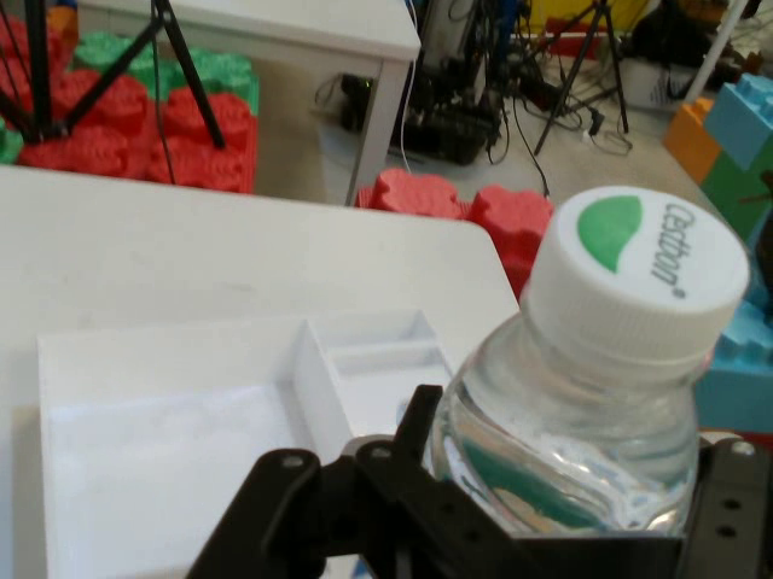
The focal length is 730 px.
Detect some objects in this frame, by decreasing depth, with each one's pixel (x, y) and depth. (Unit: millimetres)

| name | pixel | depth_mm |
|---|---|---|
| orange toy block | [686, 139] | 2521 |
| green toy block | [742, 197] | 2263 |
| blue toy block | [740, 117] | 2233 |
| blue toy block | [736, 392] | 1260 |
| red toy block | [59, 54] | 1166 |
| green toy block | [228, 72] | 1162 |
| green toy block | [96, 51] | 1130 |
| red toy block | [181, 117] | 1031 |
| red toy block | [517, 222] | 1020 |
| red toy block | [15, 76] | 1011 |
| red toy block | [399, 191] | 1006 |
| red toy block | [231, 169] | 967 |
| green toy block | [11, 142] | 950 |
| black tripod | [39, 126] | 904 |
| white plastic tray | [149, 436] | 556 |

